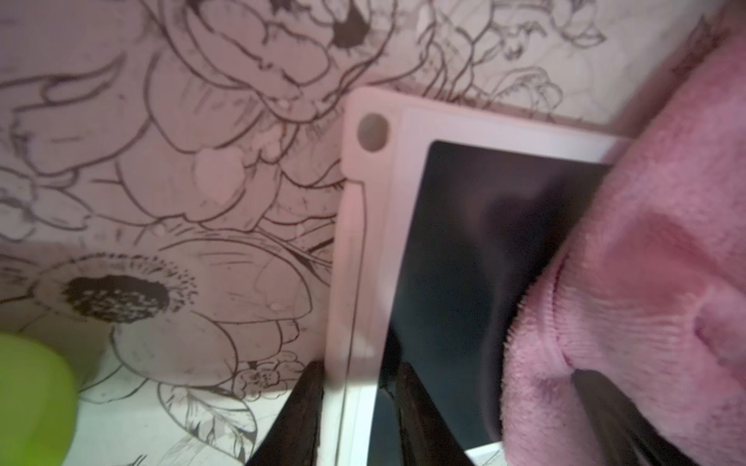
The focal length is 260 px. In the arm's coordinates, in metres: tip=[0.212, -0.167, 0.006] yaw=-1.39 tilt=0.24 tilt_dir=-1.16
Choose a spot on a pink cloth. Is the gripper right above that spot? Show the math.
Pink cloth: pixel (659, 319)
Where the gripper would land: (361, 375)
Offset right in the picture ≈ 0.074 m
Offset up in the picture ≈ 0.035 m
Picture right, in the arm's axes = (cos(yaw), sin(yaw)) = (cos(-1.39), sin(-1.39)) = (0.180, -0.984)
Picture up, in the arm's axes = (-sin(yaw), cos(yaw)) = (0.984, 0.180)
Move = offset right × picture right + offset up × picture up = 0.074 × (0.180, -0.984) + 0.035 × (0.984, 0.180) = (0.048, -0.067) m
Target = tip + move = (0.212, -0.167) + (0.048, -0.067) = (0.260, -0.234) m
Length of the move = √(0.048² + (-0.067)²) = 0.082 m
Lined up (within 0.02 m)? 0.082 ≥ 0.02, so no
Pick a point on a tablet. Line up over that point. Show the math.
Tablet: pixel (470, 186)
Where the gripper would land: (361, 375)
Offset right in the picture ≈ 0.032 m
Offset up in the picture ≈ 0.064 m
Picture right, in the arm's axes = (cos(yaw), sin(yaw)) = (cos(-1.39), sin(-1.39)) = (0.180, -0.984)
Picture up, in the arm's axes = (-sin(yaw), cos(yaw)) = (0.984, 0.180)
Move = offset right × picture right + offset up × picture up = 0.032 × (0.180, -0.984) + 0.064 × (0.984, 0.180) = (0.069, -0.020) m
Target = tip + move = (0.212, -0.167) + (0.069, -0.020) = (0.281, -0.187) m
Length of the move = √(0.069² + (-0.020)²) = 0.072 m
Lined up to begin with (within 0.02 m)? 0.072 ≥ 0.02, so no
